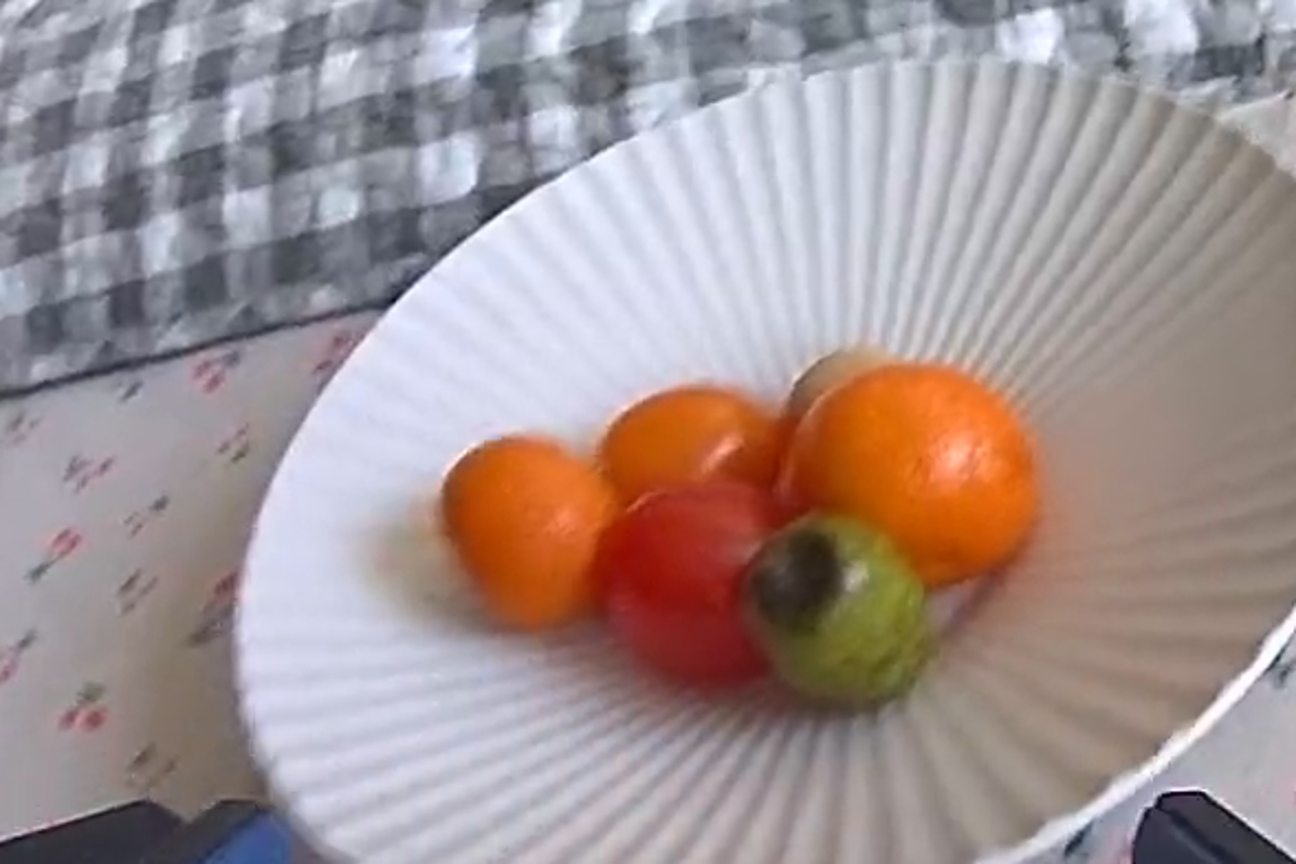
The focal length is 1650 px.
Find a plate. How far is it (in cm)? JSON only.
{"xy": [1110, 253], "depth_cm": 31.8}
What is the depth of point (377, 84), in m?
0.44
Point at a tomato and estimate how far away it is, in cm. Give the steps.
Location: (683, 552)
Endpoints: (677, 680), (692, 485)
Size in the image = sqrt((692 - 677)^2 + (680 - 485)^2) = 196 px
True size ≈ 3.5 cm
Distance from the camera = focal length * true size / size in the image = 1650 * 3.5 / 196 = 29.5 cm
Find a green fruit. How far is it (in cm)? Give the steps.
Location: (828, 601)
Endpoints: (790, 523), (886, 701)
Size in the image = sqrt((886 - 790)^2 + (701 - 523)^2) = 202 px
True size ≈ 3.3 cm
Distance from the camera = focal length * true size / size in the image = 1650 * 3.3 / 202 = 27.0 cm
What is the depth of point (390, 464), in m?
0.34
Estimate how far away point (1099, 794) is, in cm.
21.7
